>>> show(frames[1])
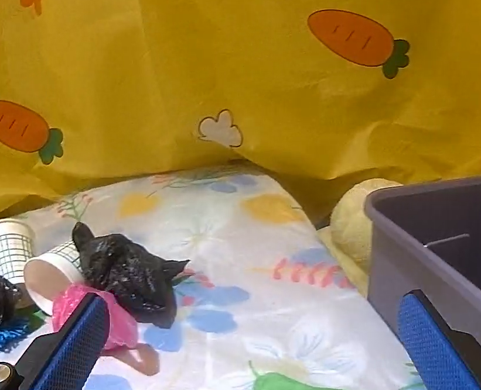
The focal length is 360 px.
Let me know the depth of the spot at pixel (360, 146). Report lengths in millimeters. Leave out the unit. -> 553
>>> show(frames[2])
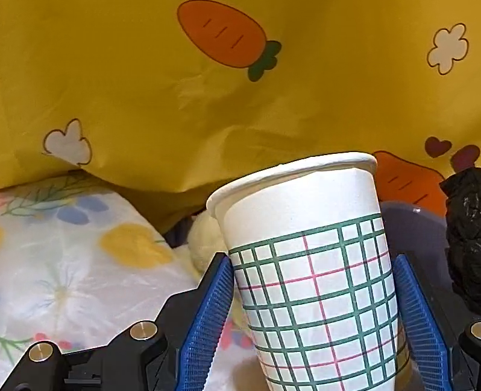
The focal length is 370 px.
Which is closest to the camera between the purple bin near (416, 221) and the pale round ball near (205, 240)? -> purple bin
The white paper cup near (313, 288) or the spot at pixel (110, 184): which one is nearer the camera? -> white paper cup near (313, 288)
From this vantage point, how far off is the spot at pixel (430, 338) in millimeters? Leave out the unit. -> 72
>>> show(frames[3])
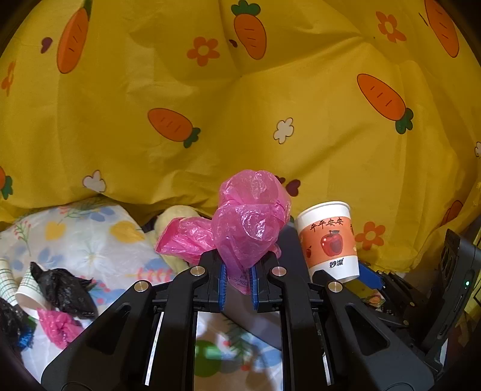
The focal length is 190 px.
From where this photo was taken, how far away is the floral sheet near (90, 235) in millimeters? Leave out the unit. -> 268
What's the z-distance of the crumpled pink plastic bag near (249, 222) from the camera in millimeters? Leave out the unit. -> 80
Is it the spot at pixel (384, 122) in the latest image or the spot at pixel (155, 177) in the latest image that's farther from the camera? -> spot at pixel (155, 177) in the latest image
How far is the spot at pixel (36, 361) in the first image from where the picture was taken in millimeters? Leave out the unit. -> 71
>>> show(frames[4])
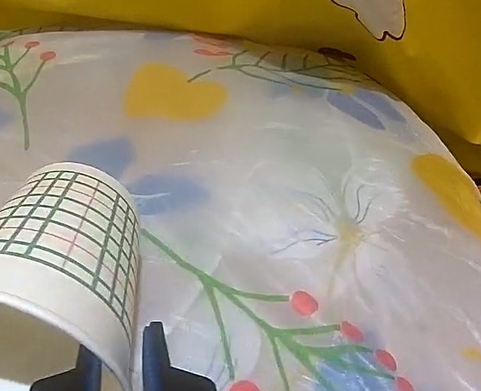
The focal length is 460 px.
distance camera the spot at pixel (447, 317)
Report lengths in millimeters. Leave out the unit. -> 193
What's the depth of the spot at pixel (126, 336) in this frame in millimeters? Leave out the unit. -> 112
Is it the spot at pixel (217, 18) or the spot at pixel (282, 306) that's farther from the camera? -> spot at pixel (217, 18)
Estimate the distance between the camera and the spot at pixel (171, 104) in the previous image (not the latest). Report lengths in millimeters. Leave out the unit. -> 413
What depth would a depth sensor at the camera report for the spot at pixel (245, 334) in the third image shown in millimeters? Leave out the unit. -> 200
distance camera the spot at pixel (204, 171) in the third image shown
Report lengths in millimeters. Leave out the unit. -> 575
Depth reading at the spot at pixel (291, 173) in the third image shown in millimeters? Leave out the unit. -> 451
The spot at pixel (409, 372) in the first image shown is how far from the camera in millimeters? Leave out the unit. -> 202
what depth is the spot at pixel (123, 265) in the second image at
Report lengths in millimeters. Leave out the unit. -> 337
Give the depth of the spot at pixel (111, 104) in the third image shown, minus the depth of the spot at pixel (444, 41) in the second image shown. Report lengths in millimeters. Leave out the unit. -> -74
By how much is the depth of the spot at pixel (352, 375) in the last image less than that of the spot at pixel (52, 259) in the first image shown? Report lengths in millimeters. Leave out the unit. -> 124
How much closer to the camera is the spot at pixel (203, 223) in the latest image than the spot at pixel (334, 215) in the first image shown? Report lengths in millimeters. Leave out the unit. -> 265
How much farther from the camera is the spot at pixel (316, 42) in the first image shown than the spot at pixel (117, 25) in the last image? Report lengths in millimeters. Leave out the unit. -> 186
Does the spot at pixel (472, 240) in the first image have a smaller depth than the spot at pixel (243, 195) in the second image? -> no
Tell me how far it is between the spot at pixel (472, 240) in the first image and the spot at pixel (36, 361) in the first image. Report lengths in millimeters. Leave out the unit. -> 384
